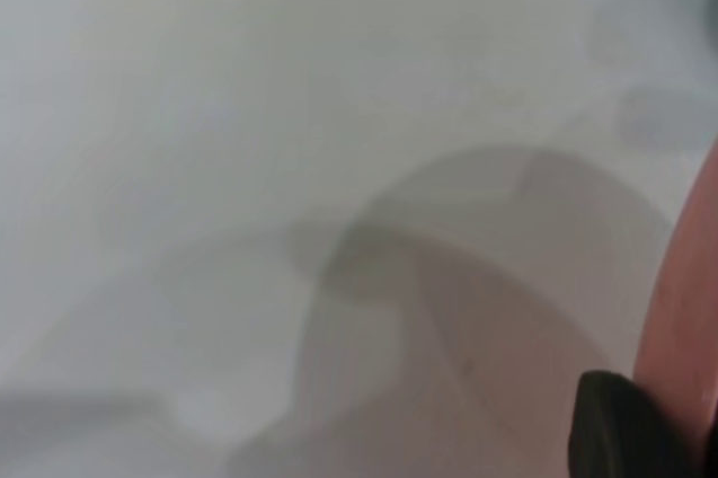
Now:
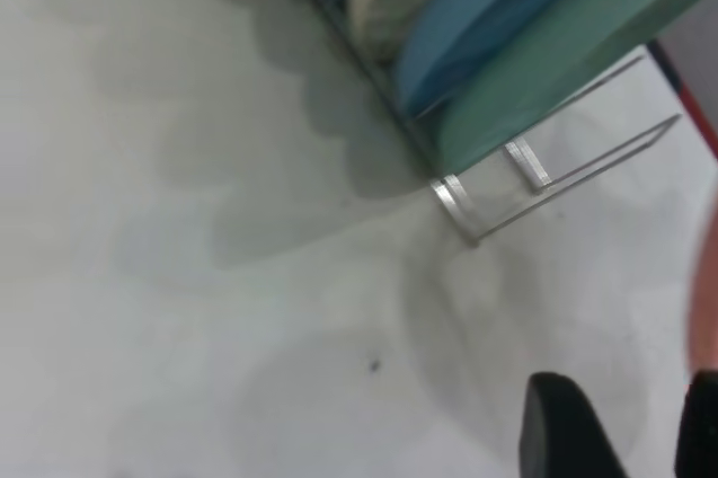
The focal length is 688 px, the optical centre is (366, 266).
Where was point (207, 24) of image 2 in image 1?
out of view
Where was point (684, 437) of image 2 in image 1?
on the gripper
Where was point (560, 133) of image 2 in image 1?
out of view
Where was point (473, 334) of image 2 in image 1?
out of view
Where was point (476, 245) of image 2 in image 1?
out of view
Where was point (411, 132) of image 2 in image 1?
out of view
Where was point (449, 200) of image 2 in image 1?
out of view
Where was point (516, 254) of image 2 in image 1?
out of view
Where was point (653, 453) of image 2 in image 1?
out of view
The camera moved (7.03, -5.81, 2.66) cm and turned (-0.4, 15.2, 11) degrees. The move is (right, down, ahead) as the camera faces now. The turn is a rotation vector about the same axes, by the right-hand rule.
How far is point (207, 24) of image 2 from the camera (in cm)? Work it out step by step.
Match in image 1: out of view, so can't triangulate
Depth ≈ 30.9 cm
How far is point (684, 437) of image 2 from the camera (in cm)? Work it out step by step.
Match in image 1: it moves with the camera, so can't triangulate
Depth ≈ 12.8 cm
